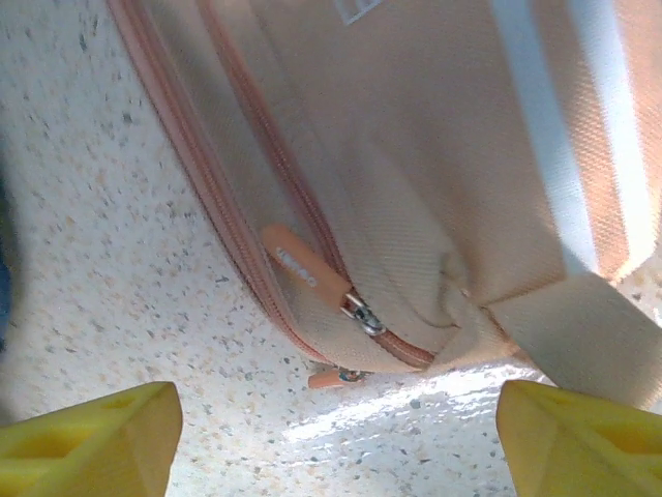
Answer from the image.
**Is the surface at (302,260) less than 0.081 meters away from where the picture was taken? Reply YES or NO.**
NO

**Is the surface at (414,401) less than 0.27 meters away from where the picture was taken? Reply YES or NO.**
YES

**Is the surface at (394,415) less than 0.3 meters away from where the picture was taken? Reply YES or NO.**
YES

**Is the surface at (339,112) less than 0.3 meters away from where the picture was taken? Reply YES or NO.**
YES

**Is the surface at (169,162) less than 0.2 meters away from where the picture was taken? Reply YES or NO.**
YES

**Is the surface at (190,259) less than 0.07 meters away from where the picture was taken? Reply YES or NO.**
NO

